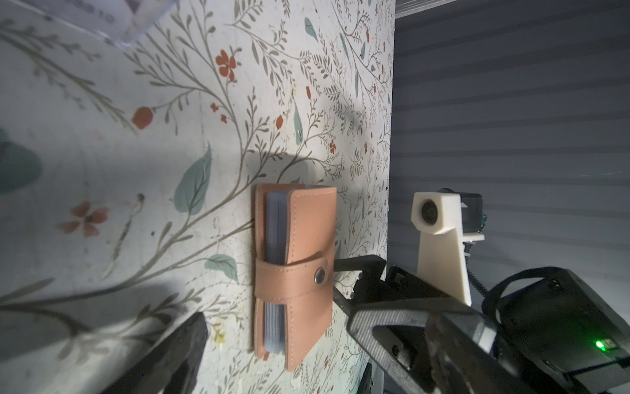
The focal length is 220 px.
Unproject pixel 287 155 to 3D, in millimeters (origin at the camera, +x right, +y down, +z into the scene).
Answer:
(-21, -29, 166)

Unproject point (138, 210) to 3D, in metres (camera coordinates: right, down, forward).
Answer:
(-0.067, 0.005, 0.083)

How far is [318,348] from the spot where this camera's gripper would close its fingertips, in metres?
0.168

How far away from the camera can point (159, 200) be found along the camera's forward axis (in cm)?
8.9

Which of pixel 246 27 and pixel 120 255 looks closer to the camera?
pixel 120 255

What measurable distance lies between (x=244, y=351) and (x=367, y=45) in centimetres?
37.3

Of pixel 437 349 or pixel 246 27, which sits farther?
pixel 246 27

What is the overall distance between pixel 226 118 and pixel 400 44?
23.61 inches

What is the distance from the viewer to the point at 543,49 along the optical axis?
0.435m

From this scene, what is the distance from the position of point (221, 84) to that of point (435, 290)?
0.643 feet

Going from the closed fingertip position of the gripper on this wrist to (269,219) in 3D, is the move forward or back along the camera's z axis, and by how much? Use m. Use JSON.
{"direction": "forward", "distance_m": 0.039}

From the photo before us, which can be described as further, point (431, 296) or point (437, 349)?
point (431, 296)

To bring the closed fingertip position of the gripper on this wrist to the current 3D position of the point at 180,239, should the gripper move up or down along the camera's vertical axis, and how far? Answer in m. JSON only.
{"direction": "up", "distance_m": 0.034}

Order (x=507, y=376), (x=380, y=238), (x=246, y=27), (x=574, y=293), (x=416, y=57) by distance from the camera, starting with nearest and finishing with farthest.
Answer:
(x=507, y=376), (x=246, y=27), (x=574, y=293), (x=380, y=238), (x=416, y=57)

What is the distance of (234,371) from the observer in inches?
5.12

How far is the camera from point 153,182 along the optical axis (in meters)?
0.088

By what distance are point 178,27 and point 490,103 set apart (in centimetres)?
60.0

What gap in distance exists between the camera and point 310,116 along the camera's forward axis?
7.55 inches

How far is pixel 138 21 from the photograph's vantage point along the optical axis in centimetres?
7.1

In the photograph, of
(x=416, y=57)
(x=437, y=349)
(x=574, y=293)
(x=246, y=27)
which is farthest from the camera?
(x=416, y=57)

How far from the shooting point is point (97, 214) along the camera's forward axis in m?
0.073

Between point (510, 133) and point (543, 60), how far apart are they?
0.446ft

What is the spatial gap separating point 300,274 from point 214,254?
0.050 metres

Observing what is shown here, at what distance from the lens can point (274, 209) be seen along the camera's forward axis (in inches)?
5.18

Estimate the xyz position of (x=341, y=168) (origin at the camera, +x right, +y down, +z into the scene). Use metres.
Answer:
(0.032, -0.032, 0.264)

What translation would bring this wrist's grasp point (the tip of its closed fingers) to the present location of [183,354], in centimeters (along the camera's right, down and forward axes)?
(-4.7, 0.2, -1.5)

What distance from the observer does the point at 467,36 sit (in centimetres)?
48.9
